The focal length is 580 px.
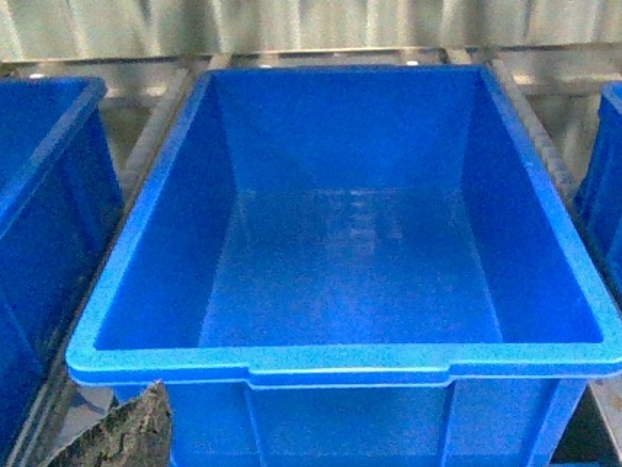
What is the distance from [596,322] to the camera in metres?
0.362

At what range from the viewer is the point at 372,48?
4.112ft

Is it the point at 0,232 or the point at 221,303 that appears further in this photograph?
the point at 221,303

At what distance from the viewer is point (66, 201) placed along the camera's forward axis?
62.2cm

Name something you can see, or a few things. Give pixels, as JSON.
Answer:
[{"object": "box", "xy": [343, 357]}]

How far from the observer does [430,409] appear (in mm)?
371

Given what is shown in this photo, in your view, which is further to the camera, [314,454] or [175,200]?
[175,200]

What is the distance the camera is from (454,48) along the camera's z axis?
4.085 ft

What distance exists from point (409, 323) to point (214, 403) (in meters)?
0.284

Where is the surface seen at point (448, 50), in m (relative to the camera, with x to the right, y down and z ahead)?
(0.290, -0.383, 1.231)

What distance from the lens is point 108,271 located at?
40.5cm

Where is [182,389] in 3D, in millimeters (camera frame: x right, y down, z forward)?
(-79, 96, 357)

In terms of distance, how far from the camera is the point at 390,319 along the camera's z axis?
60.6 centimetres

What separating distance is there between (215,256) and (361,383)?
38.4 centimetres

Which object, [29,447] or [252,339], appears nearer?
[29,447]

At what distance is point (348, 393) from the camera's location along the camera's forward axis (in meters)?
0.362

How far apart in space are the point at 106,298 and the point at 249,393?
0.366ft

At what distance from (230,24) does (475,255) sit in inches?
31.98
